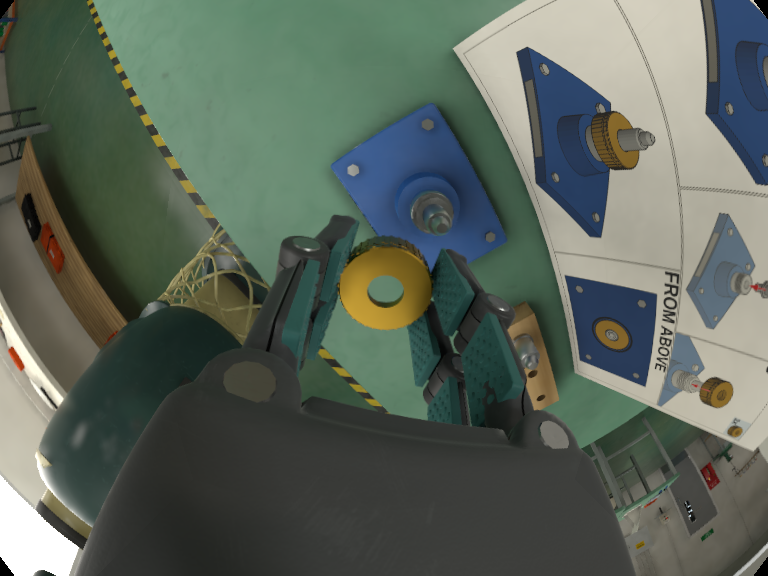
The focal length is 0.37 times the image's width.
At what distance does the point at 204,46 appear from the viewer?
16.1 cm

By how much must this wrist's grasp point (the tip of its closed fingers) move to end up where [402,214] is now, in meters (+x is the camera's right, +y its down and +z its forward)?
(0.014, -0.059, 0.080)

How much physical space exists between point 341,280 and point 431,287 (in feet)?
0.14

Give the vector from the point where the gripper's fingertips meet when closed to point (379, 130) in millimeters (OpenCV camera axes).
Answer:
(-4, -135, 82)

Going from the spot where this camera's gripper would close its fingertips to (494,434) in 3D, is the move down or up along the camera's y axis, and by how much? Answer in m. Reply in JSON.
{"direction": "down", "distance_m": 0.025}

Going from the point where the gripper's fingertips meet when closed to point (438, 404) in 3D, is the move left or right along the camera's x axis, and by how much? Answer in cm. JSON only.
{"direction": "right", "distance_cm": 2.0}

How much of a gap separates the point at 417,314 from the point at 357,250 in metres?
0.04

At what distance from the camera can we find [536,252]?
25.7 cm

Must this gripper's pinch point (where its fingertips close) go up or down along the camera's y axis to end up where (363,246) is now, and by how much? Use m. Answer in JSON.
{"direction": "up", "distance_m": 0.022}

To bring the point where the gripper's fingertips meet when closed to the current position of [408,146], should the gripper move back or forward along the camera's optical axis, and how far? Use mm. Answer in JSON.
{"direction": "forward", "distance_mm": 75}

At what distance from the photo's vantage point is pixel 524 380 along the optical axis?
0.06 meters

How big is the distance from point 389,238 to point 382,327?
0.04 meters

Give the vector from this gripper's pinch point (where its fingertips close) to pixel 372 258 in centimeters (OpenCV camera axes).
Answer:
(-0.5, -1.6, -0.6)

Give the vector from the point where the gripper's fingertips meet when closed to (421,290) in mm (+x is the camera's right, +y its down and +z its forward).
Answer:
(17, -2, 1)

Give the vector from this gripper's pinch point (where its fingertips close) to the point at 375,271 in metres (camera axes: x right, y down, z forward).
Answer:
(-0.004, -0.010, -0.003)

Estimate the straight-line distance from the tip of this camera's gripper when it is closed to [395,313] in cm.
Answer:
1.2

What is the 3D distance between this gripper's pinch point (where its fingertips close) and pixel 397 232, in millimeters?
121

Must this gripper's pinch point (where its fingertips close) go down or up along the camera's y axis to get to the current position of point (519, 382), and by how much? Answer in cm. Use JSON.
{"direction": "down", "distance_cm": 1.9}

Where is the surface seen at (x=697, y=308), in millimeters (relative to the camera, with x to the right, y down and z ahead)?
(247, 16, 122)

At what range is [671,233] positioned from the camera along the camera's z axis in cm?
12.2
